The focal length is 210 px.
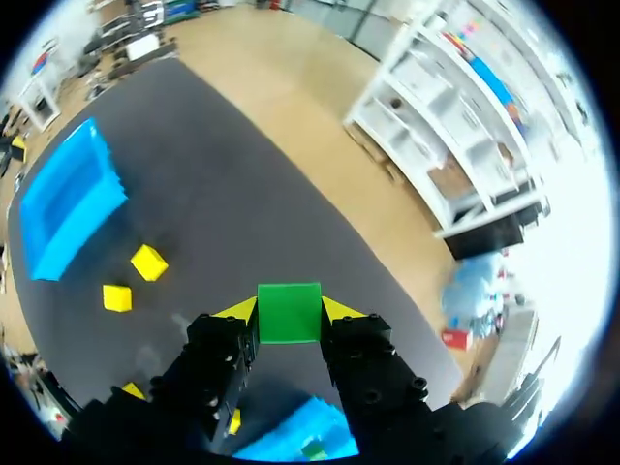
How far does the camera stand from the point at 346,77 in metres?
1.553

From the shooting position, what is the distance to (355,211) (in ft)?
3.857

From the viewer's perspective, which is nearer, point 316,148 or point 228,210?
point 228,210

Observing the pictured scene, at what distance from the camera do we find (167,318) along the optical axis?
0.667 ft

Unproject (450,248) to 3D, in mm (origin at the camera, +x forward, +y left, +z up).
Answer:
(1266, -1192, -172)

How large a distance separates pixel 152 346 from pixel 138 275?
98 mm

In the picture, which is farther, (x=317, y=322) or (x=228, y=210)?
(x=228, y=210)

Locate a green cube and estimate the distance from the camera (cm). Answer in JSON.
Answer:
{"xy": [289, 311], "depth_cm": 9.7}

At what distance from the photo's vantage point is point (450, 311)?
42.36 inches

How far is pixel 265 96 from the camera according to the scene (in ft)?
4.130

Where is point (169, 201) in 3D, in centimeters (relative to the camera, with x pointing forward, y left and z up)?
(24.3, 17.9, 3.5)

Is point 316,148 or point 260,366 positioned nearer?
point 260,366

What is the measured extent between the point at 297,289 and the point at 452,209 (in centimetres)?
156.3

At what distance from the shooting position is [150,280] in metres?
0.210

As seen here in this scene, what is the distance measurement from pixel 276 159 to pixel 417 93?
105.8cm

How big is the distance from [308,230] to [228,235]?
10.7 centimetres

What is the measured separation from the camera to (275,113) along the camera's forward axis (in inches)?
48.56

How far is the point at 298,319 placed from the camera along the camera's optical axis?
0.095m
